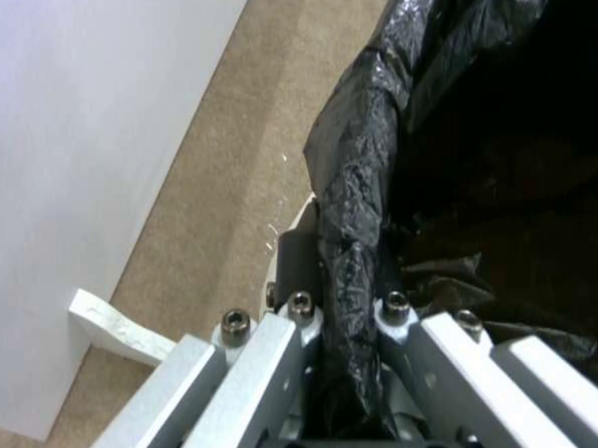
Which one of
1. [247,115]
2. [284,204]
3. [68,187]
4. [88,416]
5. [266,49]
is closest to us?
[68,187]

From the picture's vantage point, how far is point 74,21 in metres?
0.295

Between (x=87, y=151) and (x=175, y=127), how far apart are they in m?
0.236

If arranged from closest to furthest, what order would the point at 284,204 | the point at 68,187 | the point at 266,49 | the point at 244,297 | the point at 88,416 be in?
1. the point at 68,187
2. the point at 88,416
3. the point at 244,297
4. the point at 284,204
5. the point at 266,49

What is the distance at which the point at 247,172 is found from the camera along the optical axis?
0.636 m

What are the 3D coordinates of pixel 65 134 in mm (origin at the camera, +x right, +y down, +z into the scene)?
(-226, -65, 314)

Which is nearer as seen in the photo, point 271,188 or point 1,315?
point 1,315

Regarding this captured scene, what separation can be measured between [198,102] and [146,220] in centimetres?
22.2

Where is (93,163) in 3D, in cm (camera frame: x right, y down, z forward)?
(-23.3, -5.2, 36.8)

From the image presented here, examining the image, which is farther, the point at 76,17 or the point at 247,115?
the point at 247,115

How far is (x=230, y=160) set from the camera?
64.1cm

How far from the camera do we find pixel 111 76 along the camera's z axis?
1.203ft

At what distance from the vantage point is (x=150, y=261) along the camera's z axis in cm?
53.0

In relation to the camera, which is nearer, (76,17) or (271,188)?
(76,17)

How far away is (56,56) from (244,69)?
50.4 centimetres

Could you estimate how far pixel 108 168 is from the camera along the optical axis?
0.399 m

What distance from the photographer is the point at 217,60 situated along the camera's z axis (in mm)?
731

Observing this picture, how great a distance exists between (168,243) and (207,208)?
0.267 ft

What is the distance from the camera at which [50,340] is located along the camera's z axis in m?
0.359

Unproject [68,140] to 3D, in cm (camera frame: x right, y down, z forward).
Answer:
(-22.7, -6.2, 32.0)

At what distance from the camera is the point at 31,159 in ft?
0.922

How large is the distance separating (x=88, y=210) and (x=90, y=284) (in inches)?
3.23

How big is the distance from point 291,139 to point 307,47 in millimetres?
246
